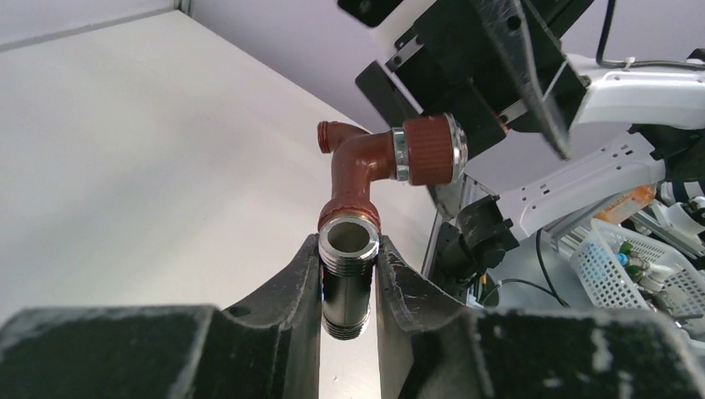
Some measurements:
How far is point x=645, y=293 from me, looking through this camera, in cm? Leave out the unit.
78.9
Find how much deeper point x=91, y=225 is than point x=328, y=319 in this image. (in cm) Leave out the unit.
26.7
How far does the camera sit from point x=664, y=200, in cm? Leave out the unit.
129.0
How much distance separates the camera from point x=552, y=67, in cm? Leave out the unit.
20.8
Compute the norm of the vector from point x=552, y=67 to point x=91, y=225. (in cm) Leave out the unit.
47.8
How far does the camera sit from point x=579, y=202, in cm? Leave out the unit.
47.5
Less than 40 cm between the lens and point x=174, y=130? (yes/no)
no
